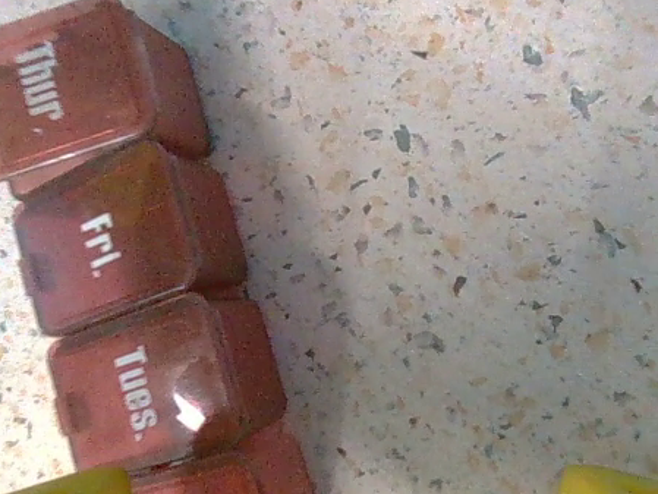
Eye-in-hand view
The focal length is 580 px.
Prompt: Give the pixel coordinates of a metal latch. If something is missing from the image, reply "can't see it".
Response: can't see it

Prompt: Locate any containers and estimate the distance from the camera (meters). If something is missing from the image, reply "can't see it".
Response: [128, 307], 0.10 m

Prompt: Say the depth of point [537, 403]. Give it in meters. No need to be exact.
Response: 0.10 m.

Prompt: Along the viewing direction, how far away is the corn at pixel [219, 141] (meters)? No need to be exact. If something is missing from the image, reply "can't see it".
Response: can't see it

